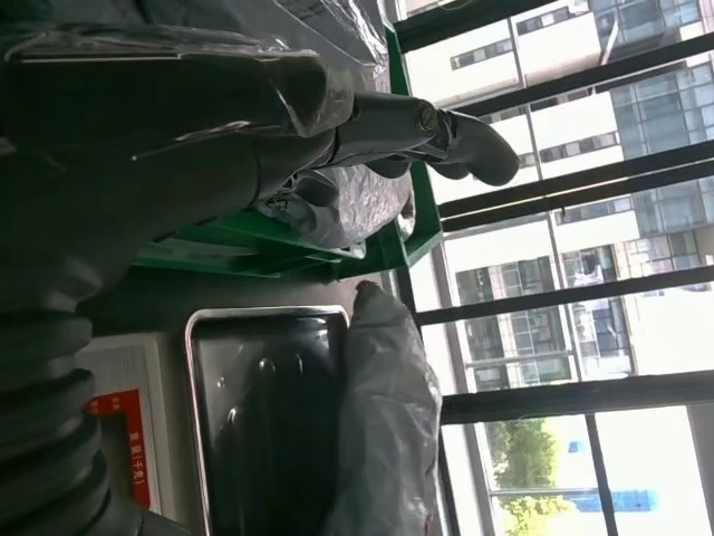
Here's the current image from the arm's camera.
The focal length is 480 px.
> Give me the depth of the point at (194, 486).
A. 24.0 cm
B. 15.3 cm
A. 24.0 cm
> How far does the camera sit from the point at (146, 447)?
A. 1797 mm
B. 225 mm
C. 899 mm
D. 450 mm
B. 225 mm
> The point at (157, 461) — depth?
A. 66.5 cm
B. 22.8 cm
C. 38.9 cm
B. 22.8 cm
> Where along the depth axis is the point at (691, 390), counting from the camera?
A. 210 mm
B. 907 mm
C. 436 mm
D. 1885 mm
D. 1885 mm
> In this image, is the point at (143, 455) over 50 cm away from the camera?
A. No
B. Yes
A. No
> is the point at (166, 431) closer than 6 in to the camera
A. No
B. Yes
A. No
